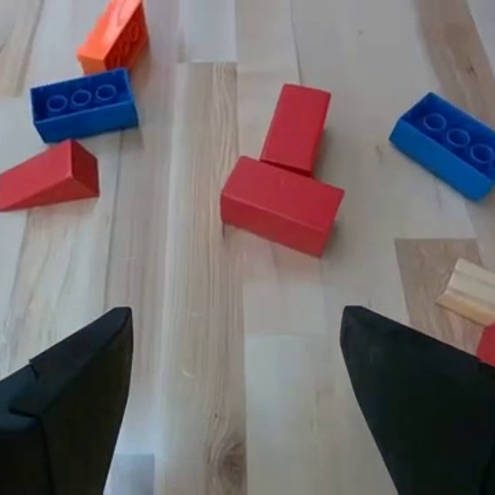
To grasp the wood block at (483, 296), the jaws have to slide right.
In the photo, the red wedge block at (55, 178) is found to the left of the gripper.
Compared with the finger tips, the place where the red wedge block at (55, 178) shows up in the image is higher.
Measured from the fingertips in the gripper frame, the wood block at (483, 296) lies 135 mm to the right, 42 mm down and 106 mm forward.
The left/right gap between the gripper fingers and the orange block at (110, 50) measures 67 mm to the left.
